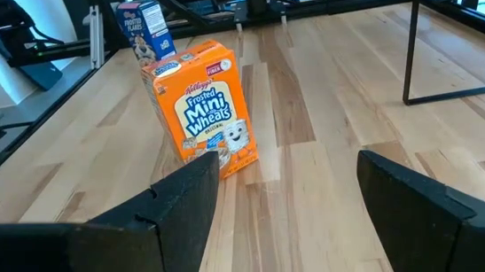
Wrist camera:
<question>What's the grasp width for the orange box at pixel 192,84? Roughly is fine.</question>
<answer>roughly 7 centimetres</answer>
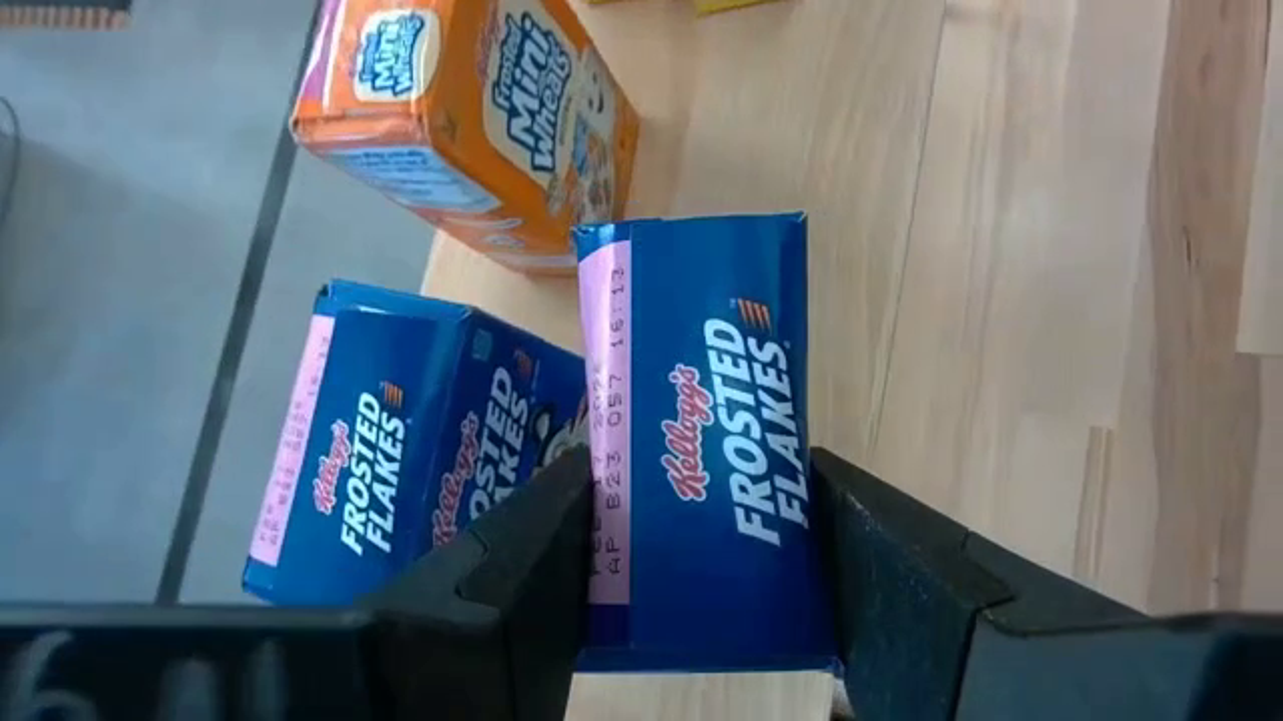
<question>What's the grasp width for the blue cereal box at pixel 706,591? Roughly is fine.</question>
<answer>roughly 3 centimetres</answer>
